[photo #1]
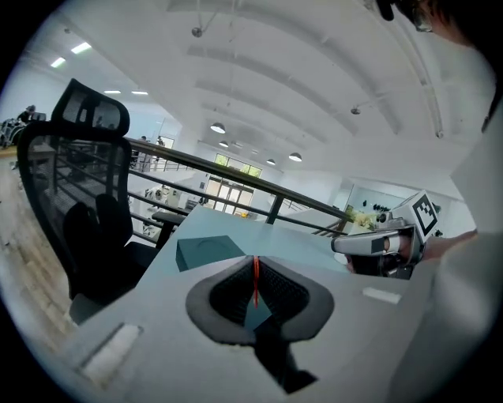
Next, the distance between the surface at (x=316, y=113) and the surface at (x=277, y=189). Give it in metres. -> 3.89 metres
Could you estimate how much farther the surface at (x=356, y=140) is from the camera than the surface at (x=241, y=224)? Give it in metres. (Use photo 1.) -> 2.48 metres
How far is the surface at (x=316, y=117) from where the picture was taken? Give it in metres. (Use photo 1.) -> 3.12 metres
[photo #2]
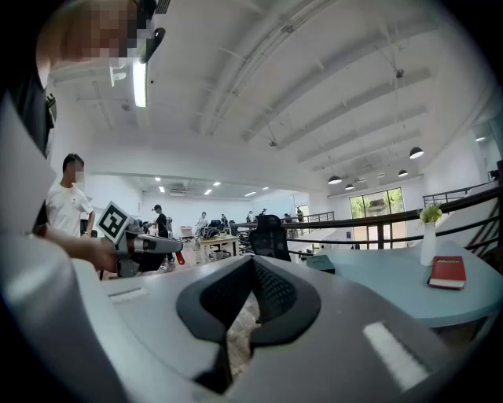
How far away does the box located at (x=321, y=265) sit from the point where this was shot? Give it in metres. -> 0.60 metres
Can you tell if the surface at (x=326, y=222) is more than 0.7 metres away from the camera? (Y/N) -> Y
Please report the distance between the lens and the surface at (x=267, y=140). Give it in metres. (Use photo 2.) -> 3.75 metres
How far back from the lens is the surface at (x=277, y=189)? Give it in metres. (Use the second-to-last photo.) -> 0.87 metres
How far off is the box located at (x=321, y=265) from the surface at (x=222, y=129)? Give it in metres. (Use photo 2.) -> 3.58 metres
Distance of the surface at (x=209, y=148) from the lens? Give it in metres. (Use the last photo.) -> 3.04 metres
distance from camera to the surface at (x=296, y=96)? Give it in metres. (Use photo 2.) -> 2.02 metres
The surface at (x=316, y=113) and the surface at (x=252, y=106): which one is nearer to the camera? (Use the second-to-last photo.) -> The surface at (x=316, y=113)
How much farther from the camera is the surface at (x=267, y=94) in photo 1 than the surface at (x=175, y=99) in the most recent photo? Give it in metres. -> 1.16 metres
